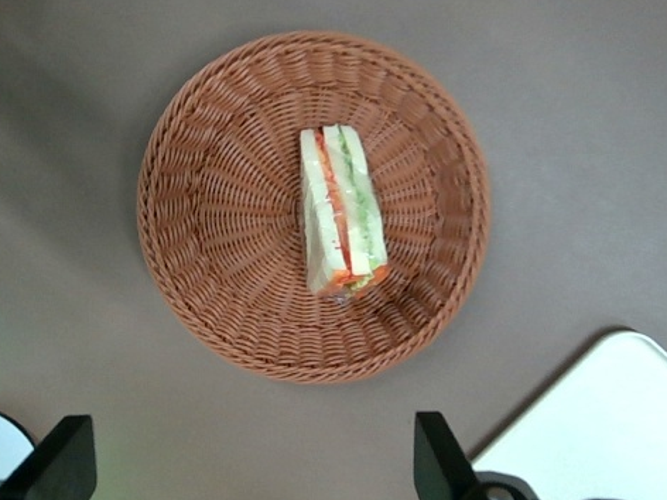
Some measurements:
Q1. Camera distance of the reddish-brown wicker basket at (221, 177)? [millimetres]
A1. 489

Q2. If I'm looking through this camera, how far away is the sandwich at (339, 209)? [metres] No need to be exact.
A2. 0.41

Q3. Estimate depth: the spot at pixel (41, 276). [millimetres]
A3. 529

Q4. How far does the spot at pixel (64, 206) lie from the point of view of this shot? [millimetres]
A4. 514

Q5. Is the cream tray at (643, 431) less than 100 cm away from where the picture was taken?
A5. yes

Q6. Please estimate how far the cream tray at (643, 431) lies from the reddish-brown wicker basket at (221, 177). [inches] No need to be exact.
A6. 18

